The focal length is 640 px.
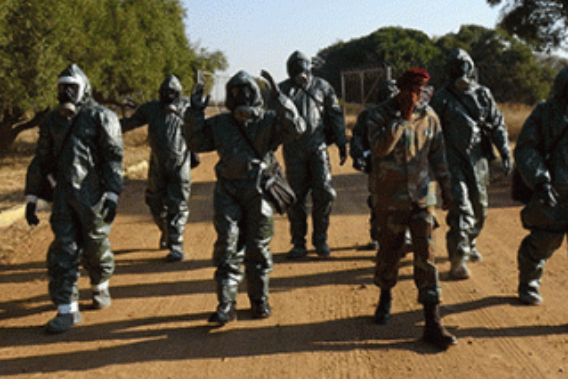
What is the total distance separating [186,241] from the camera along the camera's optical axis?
28.1 feet

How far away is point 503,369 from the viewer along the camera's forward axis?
4.39 metres

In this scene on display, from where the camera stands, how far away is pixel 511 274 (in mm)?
6662

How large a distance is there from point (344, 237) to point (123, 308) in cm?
351

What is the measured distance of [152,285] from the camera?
6.64m

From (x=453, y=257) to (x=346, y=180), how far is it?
306 inches

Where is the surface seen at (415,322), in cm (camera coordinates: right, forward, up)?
(108, 532, -108)

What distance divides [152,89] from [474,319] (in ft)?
77.6

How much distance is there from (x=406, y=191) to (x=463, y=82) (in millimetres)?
2310

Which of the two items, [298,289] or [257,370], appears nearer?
[257,370]

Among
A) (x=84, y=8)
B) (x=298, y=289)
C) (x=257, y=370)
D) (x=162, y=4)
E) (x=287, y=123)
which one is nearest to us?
(x=257, y=370)

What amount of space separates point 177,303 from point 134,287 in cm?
79

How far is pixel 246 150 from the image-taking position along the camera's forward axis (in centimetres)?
538

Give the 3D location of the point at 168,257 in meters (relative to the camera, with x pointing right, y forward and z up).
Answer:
(-1.35, 7.67, -0.78)

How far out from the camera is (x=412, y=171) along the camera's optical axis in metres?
4.82

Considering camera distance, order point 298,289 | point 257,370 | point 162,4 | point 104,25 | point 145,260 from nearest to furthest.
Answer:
point 257,370 < point 298,289 < point 145,260 < point 104,25 < point 162,4

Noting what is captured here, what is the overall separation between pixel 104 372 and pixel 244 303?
5.64 feet

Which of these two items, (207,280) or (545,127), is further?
(207,280)

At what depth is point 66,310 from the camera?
5.43m

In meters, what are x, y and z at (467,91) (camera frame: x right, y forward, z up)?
(1.93, 6.64, 1.03)

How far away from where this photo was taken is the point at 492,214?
10151 mm

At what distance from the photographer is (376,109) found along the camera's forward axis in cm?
507

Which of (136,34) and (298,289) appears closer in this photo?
(298,289)
